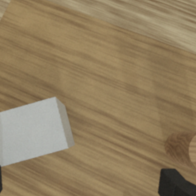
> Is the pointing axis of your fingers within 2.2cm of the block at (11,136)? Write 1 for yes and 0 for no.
0
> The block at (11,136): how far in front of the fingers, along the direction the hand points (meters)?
About 0.017m, forward only.
